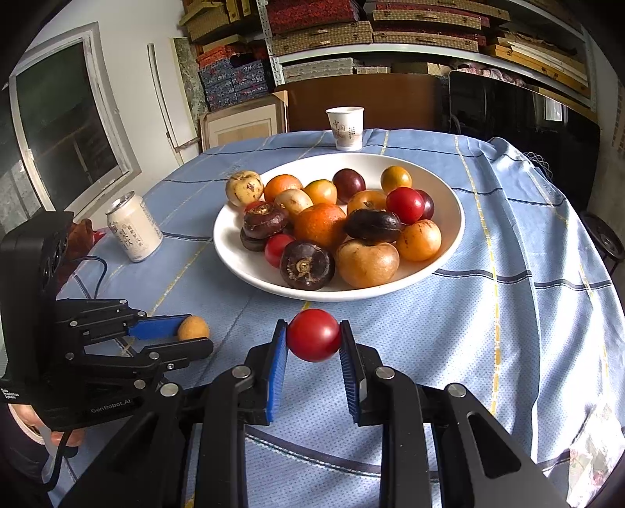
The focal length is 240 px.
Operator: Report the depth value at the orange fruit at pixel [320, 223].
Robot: That's 19.1 centimeters.
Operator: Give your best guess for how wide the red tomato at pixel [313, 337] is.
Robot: About 2.6 centimeters.
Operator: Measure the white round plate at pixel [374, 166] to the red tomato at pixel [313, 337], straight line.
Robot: approx 27.6 centimeters
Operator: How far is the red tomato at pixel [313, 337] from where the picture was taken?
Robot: It's 11.0 centimeters away.
